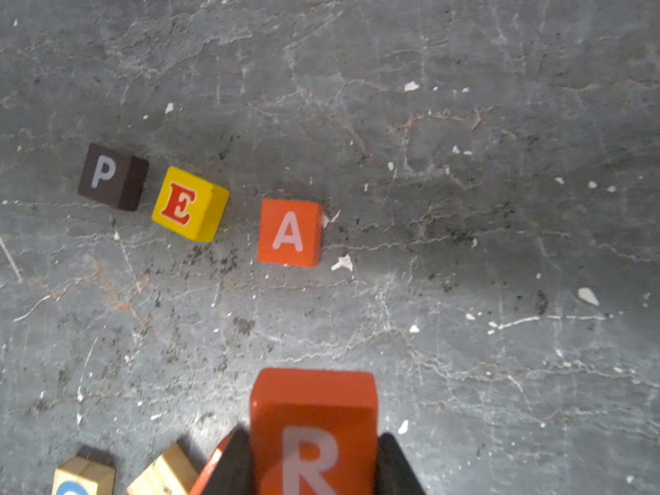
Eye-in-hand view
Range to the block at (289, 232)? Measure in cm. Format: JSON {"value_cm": 18.0}
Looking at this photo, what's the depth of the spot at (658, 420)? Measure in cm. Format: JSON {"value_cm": 16.4}
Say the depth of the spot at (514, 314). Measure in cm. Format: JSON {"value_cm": 17.5}
